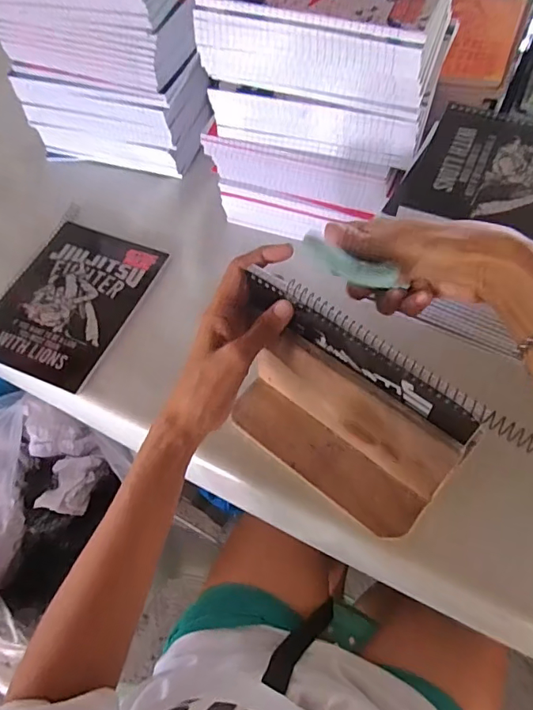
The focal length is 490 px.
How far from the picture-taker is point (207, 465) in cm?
46.3

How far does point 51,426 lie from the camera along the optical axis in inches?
22.94

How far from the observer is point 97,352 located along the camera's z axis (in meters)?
0.522

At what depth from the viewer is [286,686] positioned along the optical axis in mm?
392

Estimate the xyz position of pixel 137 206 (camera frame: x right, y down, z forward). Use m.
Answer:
(-0.158, -0.179, 0.621)

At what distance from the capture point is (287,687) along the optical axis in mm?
393

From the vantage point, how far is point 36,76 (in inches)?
22.91

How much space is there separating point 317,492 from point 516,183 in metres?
0.315

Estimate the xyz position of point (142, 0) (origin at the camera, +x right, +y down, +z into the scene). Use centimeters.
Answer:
(-11.3, -32.3, 47.8)

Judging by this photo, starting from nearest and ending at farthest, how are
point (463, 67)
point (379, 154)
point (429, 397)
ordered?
point (429, 397) → point (379, 154) → point (463, 67)

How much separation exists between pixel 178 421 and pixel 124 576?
117 millimetres

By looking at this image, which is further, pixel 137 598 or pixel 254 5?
pixel 254 5

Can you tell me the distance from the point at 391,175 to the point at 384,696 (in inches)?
20.19

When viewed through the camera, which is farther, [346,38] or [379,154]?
[379,154]

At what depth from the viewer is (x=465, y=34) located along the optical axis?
559 mm

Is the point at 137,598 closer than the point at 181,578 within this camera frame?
Yes

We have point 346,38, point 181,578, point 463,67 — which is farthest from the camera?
point 181,578

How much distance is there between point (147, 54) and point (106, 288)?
0.236 metres

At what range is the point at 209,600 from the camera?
570 millimetres

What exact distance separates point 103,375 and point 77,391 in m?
0.030

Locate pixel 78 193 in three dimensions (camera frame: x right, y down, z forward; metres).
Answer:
(-0.235, -0.200, 0.637)

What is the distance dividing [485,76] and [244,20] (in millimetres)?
268

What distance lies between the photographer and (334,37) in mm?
411
